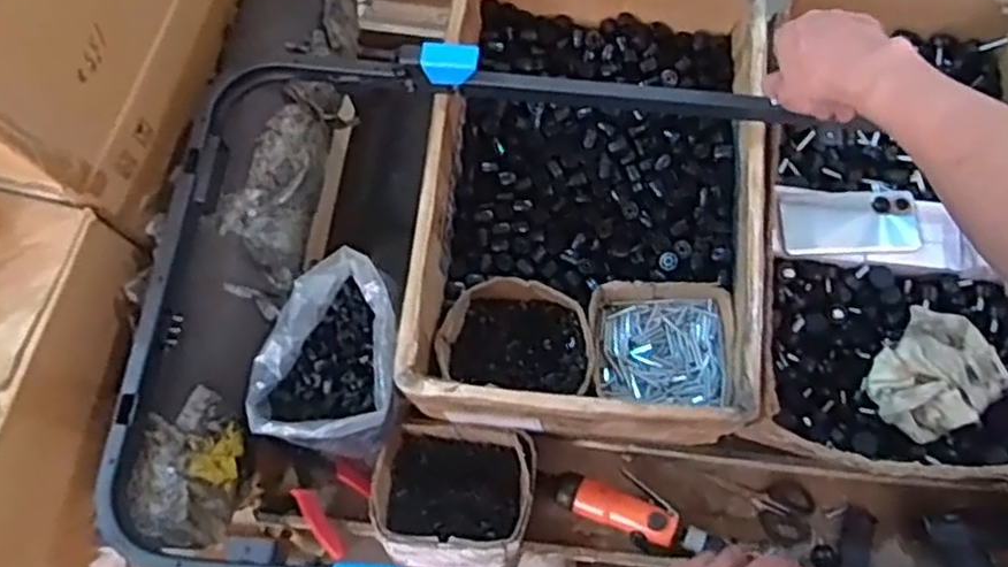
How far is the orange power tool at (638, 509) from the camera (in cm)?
89.7
